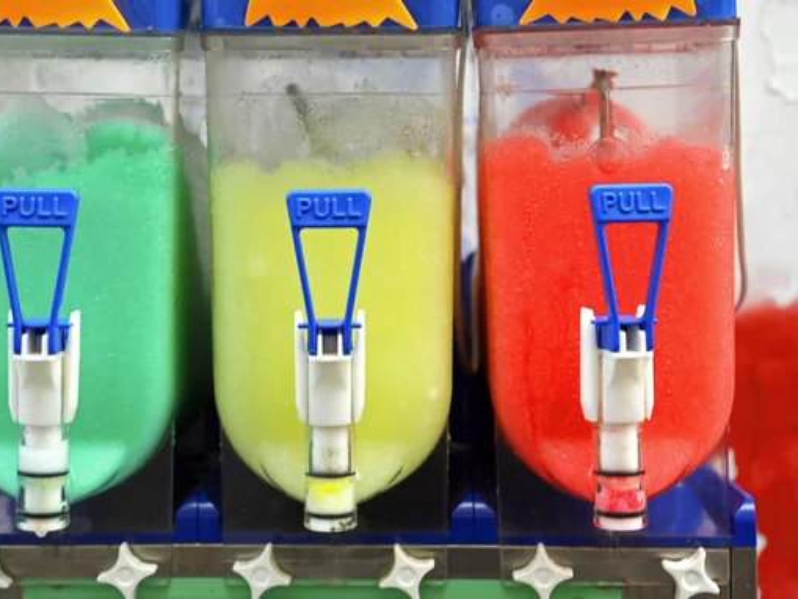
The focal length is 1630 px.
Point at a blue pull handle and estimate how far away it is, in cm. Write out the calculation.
Location: (36, 218)
Opposite edges: (35, 190), (52, 355)
Size in pixels = sqrt((52 - 35)^2 + (355 - 190)^2) = 166 px
Actual size ≈ 10.6 cm
Distance from the camera = focal length * actual size / size in pixels = 1630 * 10.6 / 166 = 104.1 cm
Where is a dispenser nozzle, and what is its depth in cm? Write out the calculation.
Location: (41, 363)
Opposite edges: (38, 190), (44, 535)
Size in pixels = sqrt((44 - 38)^2 + (535 - 190)^2) = 345 px
Actual size ≈ 22.1 cm
Distance from the camera = focal length * actual size / size in pixels = 1630 * 22.1 / 345 = 104.4 cm
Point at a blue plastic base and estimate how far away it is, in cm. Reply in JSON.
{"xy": [467, 519], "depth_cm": 113.1}
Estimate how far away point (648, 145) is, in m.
1.098
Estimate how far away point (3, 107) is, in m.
1.119
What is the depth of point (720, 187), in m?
1.099
